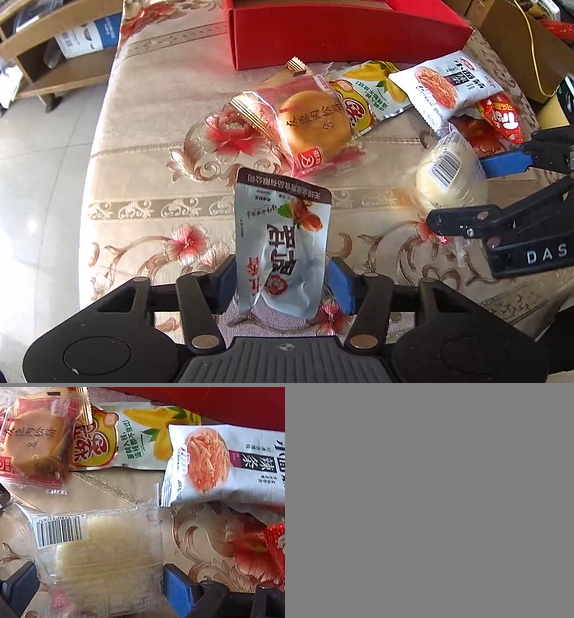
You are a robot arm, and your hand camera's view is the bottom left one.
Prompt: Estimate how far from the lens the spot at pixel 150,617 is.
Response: Roughly 166 millimetres

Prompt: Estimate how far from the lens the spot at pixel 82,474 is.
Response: Roughly 205 millimetres

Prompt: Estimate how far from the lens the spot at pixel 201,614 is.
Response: Roughly 74 millimetres

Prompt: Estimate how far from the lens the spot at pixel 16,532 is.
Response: Roughly 182 millimetres

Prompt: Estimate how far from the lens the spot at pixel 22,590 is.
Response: Roughly 101 millimetres

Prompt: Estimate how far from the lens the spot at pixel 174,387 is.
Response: Roughly 220 millimetres

